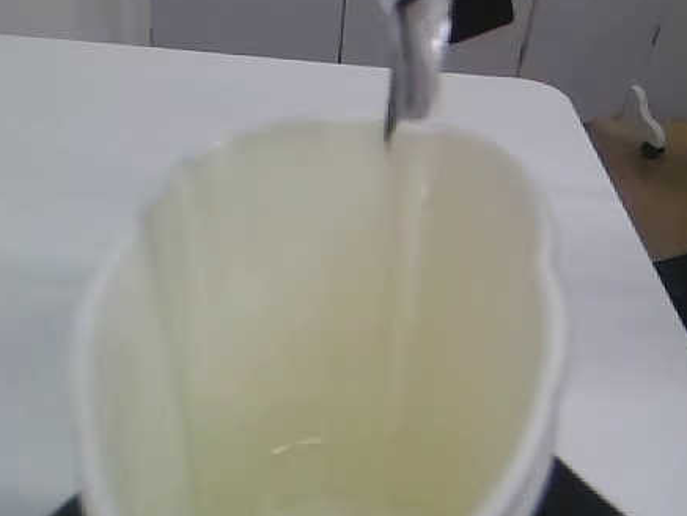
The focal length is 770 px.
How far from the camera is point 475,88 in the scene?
0.468 meters

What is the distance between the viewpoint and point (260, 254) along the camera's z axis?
0.468ft

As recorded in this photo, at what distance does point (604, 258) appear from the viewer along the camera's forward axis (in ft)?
1.101

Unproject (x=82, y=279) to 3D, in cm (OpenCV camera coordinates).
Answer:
(-10.0, 0.8, 29.5)

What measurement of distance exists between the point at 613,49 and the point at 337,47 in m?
0.587

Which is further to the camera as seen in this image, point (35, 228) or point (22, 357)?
point (35, 228)

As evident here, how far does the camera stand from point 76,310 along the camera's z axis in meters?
0.279

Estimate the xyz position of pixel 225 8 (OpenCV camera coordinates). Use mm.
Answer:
(-220, -465, 1447)

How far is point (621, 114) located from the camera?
1.744 meters

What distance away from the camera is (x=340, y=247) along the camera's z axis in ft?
0.490

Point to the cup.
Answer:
(323, 387)

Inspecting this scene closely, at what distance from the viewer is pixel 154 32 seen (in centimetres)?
144.7

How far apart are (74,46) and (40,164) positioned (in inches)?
5.69

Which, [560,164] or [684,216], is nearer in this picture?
[560,164]

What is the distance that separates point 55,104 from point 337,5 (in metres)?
1.136

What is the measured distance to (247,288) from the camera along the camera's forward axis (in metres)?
0.145

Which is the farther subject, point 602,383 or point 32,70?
point 32,70

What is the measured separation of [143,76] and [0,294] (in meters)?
0.202
